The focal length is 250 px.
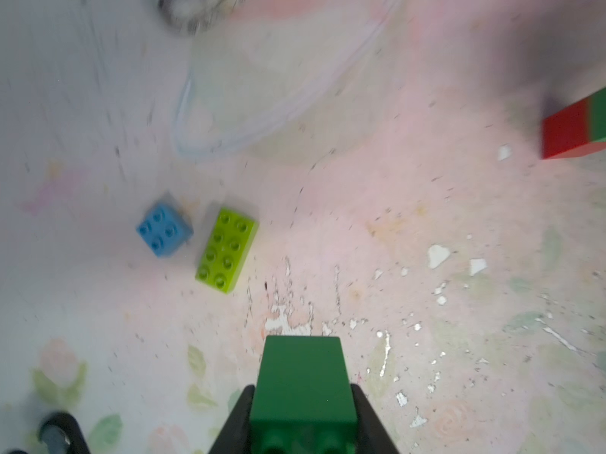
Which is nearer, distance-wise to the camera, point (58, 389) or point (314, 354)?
point (314, 354)

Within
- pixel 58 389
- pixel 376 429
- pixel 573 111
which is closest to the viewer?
pixel 376 429

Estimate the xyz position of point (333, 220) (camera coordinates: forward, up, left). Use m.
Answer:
(0.226, 0.005, -0.027)

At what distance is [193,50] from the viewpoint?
0.235 meters

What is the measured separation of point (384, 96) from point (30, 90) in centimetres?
32.2

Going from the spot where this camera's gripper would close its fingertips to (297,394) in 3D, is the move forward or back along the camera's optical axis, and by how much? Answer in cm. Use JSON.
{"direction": "back", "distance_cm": 1.7}

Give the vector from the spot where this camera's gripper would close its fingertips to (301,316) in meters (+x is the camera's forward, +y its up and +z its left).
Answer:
(0.134, -0.020, 0.001)

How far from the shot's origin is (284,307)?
227mm

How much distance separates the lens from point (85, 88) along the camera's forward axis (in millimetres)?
239

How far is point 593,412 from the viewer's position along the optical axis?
0.213 meters

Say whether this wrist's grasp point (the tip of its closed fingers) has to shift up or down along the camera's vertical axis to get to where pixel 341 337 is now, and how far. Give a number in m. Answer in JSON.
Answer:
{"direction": "down", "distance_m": 0.038}

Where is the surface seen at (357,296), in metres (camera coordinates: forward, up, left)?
(0.224, -0.058, -0.049)

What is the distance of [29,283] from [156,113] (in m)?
0.195

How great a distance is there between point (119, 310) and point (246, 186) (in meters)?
0.162

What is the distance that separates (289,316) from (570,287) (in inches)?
9.56

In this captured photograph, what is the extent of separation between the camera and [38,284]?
23.9cm

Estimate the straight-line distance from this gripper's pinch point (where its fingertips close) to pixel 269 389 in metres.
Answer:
0.020

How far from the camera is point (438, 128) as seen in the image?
22.3 centimetres

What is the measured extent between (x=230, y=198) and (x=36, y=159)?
7.33 inches

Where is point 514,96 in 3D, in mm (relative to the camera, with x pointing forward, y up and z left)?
(220, 101, -177)

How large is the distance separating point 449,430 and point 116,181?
0.369m

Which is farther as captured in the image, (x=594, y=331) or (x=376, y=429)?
(x=594, y=331)

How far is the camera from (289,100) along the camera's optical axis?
9.04 inches

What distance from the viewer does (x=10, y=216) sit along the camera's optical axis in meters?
0.241

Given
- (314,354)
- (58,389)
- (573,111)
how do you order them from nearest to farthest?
(314,354) < (573,111) < (58,389)

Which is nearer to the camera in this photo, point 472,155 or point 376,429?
point 376,429

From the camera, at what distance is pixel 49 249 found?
0.239 meters
